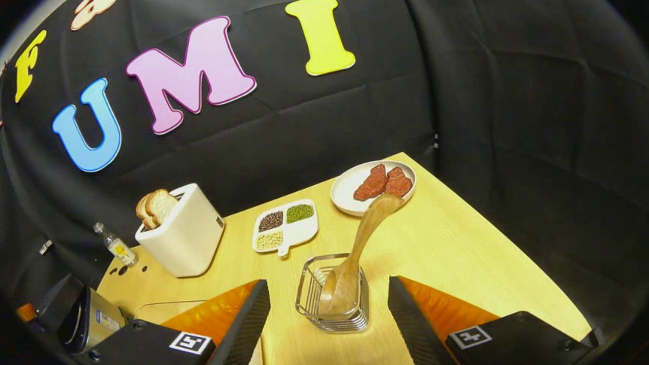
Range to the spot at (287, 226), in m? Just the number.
0.535

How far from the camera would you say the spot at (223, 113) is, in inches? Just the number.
25.3

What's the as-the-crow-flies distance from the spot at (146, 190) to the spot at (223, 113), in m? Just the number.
0.398

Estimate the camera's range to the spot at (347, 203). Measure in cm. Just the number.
54.7

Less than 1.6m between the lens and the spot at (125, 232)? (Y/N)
Y

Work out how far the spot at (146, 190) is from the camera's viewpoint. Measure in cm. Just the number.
65.2

